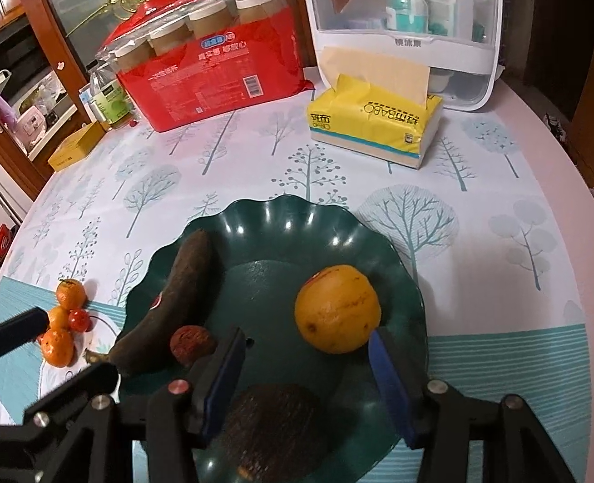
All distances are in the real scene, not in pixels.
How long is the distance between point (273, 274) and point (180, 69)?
340 mm

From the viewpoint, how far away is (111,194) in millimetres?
365

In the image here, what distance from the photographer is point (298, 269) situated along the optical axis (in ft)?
0.712

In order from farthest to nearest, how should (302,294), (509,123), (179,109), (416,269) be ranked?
(179,109), (509,123), (416,269), (302,294)

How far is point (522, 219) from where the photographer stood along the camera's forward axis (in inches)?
8.07

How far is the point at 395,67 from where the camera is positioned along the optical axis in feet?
0.844

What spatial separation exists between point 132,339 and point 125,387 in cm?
4.3

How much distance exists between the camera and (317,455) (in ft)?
0.370

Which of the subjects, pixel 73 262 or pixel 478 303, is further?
pixel 73 262

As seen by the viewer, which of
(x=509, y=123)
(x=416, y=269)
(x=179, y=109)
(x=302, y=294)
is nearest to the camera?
(x=302, y=294)

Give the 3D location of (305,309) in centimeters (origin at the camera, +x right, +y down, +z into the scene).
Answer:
(0.5, 3.9, 15.6)

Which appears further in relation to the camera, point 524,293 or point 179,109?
point 179,109

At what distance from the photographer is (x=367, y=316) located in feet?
0.462

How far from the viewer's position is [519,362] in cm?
14.1

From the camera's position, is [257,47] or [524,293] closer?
[524,293]

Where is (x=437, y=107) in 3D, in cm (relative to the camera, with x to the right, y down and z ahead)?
(15.2, -15.0, 25.2)

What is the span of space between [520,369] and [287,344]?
0.178m

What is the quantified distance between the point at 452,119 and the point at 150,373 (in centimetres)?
43.9

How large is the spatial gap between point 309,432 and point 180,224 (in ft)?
0.809

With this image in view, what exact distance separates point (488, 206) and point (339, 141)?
0.173 metres

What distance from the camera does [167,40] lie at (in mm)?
289

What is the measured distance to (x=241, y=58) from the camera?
0.329 meters

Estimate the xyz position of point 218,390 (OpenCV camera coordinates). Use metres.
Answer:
(-0.025, 0.046, 0.075)
